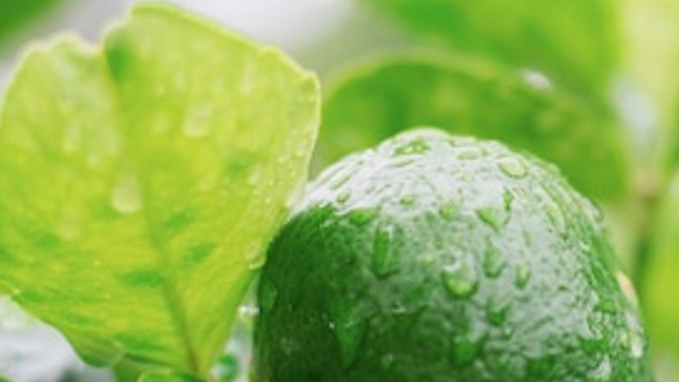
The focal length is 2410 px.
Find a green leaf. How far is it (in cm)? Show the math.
Pixel: (138, 183)
Edge pixels: (26, 308), (263, 48)
Span in the image = √((263 − 26)² + (308 − 48)²) = 352 px
True span ≈ 3.7 cm
Depth = focal length × true span / span in the image = 2410 × 3.7 / 352 = 25.3 cm
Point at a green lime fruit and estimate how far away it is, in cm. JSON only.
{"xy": [453, 355], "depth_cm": 26.1}
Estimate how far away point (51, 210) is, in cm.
25.5
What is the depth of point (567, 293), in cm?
26.8
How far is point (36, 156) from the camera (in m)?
0.250
